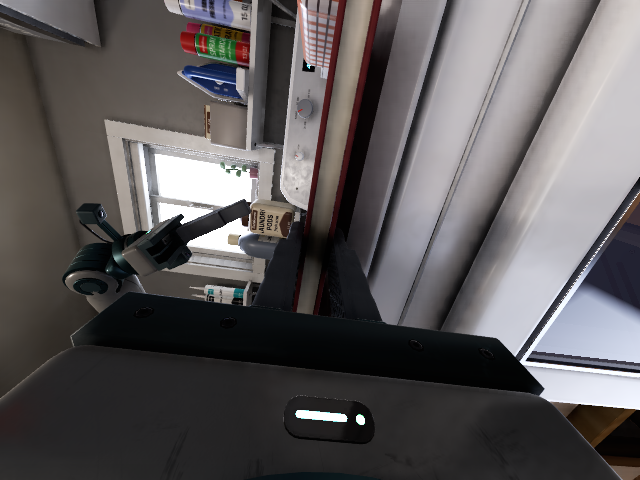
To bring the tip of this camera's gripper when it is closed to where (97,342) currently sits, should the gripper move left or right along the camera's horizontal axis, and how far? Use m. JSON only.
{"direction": "left", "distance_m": 0.051}

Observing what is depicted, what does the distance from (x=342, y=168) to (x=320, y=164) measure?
1.5 centimetres

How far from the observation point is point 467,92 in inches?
6.30

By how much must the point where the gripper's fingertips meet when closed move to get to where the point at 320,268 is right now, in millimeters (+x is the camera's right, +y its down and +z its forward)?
(4, 25, -27)

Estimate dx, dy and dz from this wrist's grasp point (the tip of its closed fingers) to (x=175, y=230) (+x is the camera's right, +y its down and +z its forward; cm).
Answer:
(-22.9, -1.2, 16.1)

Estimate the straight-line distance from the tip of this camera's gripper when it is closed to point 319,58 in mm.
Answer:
249

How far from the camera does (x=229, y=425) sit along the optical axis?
0.044 m

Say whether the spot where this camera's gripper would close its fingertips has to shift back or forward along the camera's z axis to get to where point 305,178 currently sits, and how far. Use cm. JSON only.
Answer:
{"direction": "forward", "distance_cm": 59.0}

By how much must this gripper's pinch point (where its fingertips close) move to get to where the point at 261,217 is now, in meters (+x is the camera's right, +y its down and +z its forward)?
(-0.234, -0.089, 0.726)

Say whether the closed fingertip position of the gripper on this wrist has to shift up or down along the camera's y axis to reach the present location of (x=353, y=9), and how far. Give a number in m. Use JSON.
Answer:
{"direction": "up", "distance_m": 0.120}

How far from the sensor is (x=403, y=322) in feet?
0.790

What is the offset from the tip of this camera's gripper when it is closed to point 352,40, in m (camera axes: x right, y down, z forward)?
(0.022, -0.108, -0.081)

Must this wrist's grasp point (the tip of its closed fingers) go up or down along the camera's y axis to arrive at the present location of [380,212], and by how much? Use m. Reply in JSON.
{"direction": "up", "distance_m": 0.021}

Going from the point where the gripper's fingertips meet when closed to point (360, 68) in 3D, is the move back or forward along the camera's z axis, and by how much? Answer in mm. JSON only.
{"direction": "back", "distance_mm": 77}

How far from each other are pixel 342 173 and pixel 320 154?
1.8 centimetres

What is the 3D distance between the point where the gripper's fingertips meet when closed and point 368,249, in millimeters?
50

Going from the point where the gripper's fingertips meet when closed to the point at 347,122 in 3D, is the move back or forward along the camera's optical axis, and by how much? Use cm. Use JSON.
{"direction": "back", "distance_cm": 6.5}

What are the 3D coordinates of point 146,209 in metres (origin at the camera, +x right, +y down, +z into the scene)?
(-0.863, -0.152, 1.141)

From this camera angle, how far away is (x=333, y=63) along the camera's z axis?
0.127 metres

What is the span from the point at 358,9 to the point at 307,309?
0.654 feet
